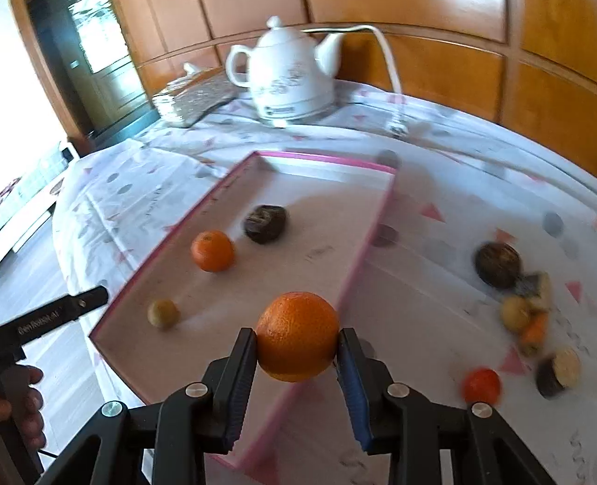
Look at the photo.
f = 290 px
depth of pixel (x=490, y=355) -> about 176 mm
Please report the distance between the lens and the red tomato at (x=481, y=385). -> about 147 mm
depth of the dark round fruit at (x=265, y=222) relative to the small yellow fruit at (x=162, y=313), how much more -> about 45 mm
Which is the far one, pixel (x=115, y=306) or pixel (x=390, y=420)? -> pixel (x=115, y=306)
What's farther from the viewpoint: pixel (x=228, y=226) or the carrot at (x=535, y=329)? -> pixel (x=228, y=226)
